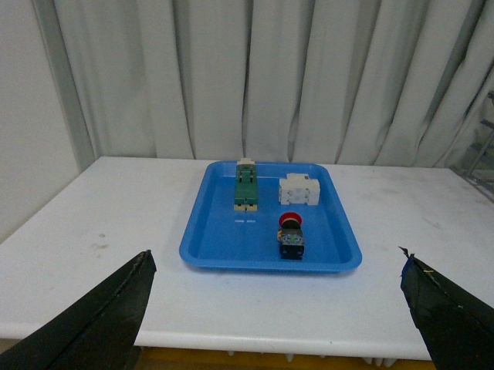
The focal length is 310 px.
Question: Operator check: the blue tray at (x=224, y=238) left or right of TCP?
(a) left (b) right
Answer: a

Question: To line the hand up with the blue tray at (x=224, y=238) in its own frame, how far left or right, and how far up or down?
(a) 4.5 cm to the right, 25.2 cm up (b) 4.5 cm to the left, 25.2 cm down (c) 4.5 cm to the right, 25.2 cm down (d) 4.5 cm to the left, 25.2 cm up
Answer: b

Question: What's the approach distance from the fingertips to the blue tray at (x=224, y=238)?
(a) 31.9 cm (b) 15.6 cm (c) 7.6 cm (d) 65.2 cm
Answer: a

